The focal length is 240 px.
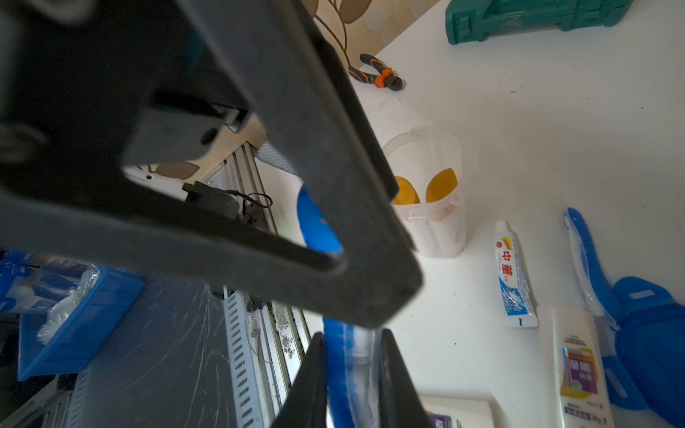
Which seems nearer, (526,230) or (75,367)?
(526,230)

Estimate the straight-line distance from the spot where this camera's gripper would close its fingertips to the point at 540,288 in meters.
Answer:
0.242

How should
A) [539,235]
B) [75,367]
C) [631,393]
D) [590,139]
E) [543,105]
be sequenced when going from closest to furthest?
[631,393] → [539,235] → [590,139] → [543,105] → [75,367]

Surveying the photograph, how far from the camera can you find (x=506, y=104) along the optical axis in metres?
0.346

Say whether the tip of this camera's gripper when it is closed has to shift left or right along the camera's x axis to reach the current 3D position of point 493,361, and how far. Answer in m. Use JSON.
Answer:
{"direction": "right", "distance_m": 0.139}

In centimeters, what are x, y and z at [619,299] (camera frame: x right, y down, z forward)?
(23.9, 7.4, 21.0)

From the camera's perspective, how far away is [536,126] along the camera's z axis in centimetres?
31.4

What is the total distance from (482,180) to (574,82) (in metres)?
0.176

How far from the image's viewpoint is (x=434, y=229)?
8.89 inches

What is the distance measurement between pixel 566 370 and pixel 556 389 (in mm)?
16

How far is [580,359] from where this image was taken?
195 mm

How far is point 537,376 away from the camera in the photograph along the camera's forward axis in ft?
0.703

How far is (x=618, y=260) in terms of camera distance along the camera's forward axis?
226mm

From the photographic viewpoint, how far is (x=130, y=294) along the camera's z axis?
50.3 cm

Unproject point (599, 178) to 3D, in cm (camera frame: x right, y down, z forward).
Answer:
(27.3, -3.1, 26.0)

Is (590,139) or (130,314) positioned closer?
(590,139)

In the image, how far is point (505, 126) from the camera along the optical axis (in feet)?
1.090

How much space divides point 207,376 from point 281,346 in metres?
0.132

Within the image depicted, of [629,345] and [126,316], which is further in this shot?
[126,316]

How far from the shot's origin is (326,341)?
0.249 ft

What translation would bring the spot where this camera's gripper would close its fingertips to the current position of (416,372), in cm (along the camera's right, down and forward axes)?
(7.1, 11.0, 15.6)

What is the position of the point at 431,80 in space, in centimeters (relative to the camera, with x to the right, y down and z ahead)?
(14.9, -21.6, 43.2)

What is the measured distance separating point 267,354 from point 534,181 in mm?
399

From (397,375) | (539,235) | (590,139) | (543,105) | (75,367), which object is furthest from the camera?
(75,367)

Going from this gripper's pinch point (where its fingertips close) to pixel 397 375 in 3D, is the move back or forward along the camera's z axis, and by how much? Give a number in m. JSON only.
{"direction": "back", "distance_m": 0.023}

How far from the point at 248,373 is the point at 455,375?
264 mm

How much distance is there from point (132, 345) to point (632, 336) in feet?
2.312
